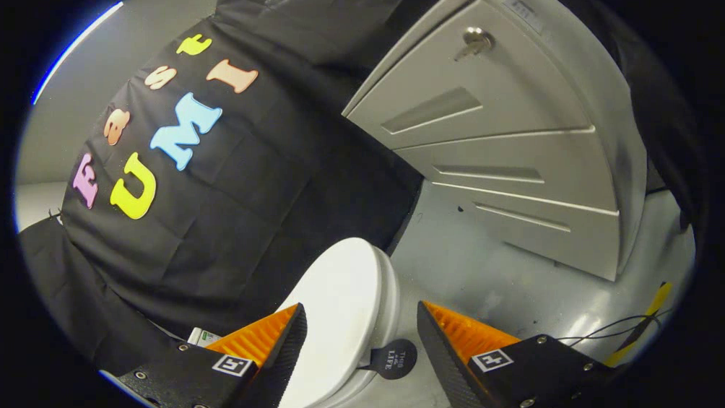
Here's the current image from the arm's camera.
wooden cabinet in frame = Nope.
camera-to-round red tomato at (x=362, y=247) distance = No round red tomato in view.
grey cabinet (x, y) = (x=502, y=133)
